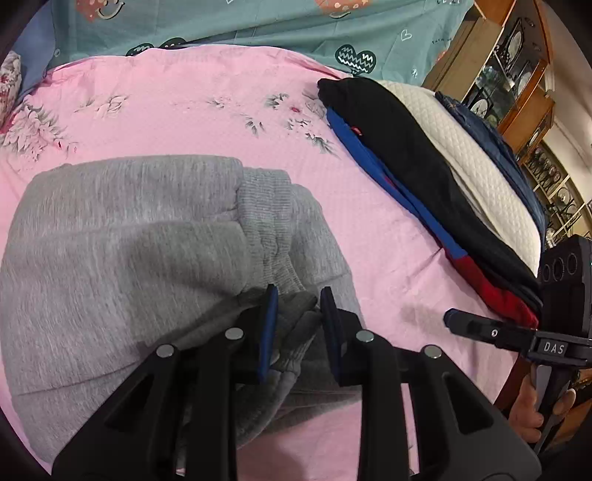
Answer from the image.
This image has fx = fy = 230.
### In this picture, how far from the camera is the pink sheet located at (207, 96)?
29 cm

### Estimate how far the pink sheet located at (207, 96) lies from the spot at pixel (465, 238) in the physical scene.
46 cm

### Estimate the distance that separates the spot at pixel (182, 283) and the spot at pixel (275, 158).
22 cm

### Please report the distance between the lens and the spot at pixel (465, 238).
28 cm

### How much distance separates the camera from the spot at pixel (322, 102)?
41 cm

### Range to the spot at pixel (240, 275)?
11 cm

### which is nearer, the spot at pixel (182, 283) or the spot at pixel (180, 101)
The spot at pixel (182, 283)

